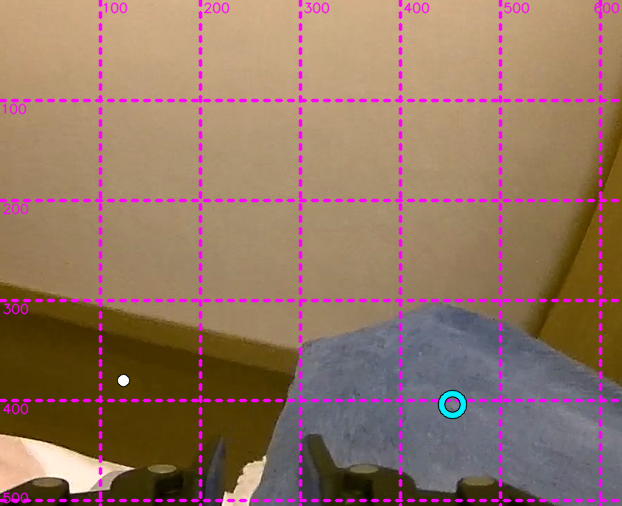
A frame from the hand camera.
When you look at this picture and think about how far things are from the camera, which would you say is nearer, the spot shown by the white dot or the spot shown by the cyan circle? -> The spot shown by the cyan circle
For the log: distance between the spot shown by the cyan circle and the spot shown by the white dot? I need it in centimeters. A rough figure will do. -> 114 cm
